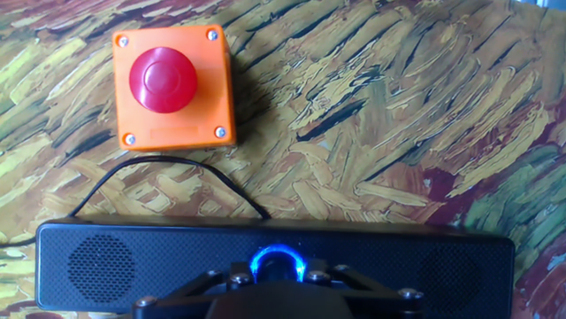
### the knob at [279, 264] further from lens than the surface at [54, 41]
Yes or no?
No.

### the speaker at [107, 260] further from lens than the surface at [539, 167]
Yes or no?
No.

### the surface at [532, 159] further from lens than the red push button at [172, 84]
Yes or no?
Yes.

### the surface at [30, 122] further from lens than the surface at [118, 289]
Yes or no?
Yes.

